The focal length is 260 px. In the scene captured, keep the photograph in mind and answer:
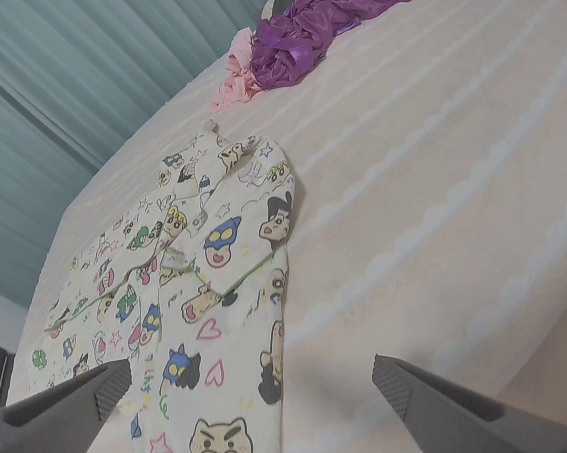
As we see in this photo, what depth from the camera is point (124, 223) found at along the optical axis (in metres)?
0.492

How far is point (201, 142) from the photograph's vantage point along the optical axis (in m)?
0.407

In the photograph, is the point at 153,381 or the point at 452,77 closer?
the point at 153,381

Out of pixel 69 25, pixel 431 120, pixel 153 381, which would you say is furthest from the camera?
pixel 69 25

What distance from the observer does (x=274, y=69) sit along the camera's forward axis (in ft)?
1.518

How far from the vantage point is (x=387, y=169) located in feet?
0.773

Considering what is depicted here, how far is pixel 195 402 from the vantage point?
0.546 feet

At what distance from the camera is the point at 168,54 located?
4.209ft

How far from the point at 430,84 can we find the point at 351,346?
1.003 feet

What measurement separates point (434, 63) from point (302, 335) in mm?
370

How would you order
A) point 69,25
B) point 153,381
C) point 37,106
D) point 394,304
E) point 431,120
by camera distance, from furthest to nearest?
point 37,106, point 69,25, point 431,120, point 153,381, point 394,304

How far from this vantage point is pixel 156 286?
0.989 ft

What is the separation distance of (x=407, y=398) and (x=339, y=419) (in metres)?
0.090

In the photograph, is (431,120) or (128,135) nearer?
(431,120)

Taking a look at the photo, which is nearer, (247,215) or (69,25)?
(247,215)

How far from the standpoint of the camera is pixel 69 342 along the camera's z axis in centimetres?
33.4

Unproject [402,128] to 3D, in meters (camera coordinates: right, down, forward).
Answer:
(0.127, -0.102, 0.257)

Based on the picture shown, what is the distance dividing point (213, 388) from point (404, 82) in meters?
0.393

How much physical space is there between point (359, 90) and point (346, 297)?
0.959ft

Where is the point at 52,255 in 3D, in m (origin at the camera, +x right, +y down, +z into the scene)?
(-0.970, 0.116, 0.826)

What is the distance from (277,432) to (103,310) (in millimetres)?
342

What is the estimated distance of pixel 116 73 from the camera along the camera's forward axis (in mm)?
1188

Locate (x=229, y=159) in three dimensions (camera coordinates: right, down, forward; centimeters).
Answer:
(-7.3, -9.4, 34.9)
